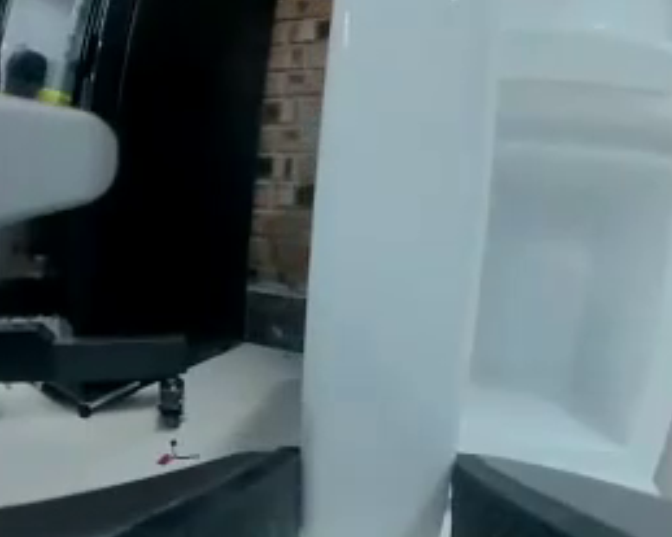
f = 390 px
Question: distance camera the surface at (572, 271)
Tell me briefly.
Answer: Depth: 296 mm.

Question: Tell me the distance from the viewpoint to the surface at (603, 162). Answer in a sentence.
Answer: The depth is 266 mm.

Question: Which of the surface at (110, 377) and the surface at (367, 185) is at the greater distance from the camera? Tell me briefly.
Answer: Farther: the surface at (110, 377)

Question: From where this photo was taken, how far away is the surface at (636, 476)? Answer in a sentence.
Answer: I'd estimate 302 mm.

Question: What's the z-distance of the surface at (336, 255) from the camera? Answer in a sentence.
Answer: It's roughly 103 mm from the lens.

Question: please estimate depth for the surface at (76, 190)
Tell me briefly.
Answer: Somewhere near 87 mm.

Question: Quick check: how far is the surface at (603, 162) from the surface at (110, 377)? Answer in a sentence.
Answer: The distance is about 568 mm.

